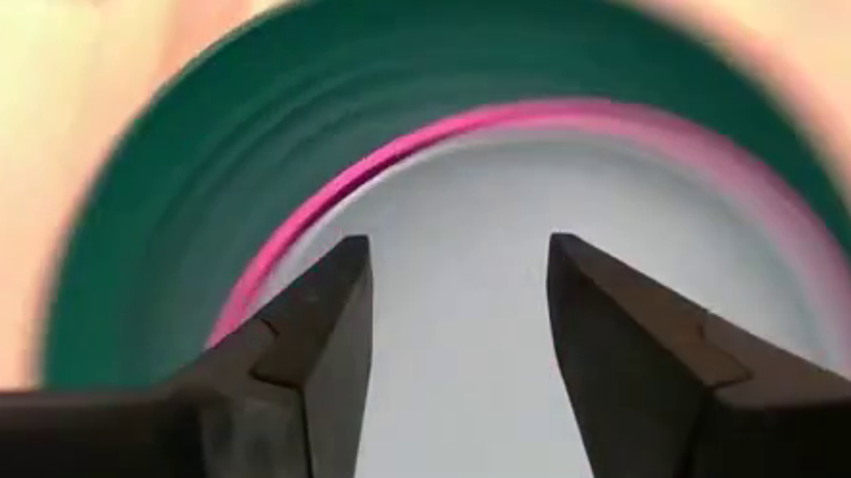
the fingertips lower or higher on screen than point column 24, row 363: higher
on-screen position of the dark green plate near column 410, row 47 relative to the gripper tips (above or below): above
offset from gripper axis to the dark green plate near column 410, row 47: 0.007 meters left, 0.028 meters up
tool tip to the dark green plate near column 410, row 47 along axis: 0.078 meters
